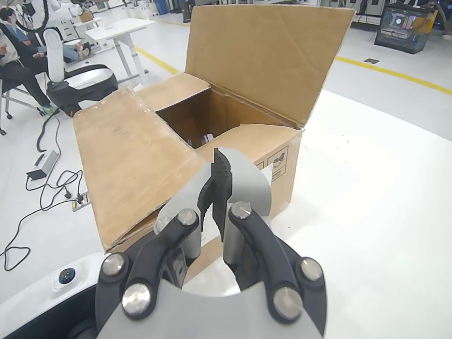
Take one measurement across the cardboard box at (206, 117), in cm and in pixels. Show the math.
Real size ≈ 31.3 cm
Edges: (79, 146), (319, 92)
Apparent size = √((319 - 79)² + (146 - 92)²) = 246 px
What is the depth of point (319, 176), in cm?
38.1
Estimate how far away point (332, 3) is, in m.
2.991
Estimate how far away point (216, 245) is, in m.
0.276
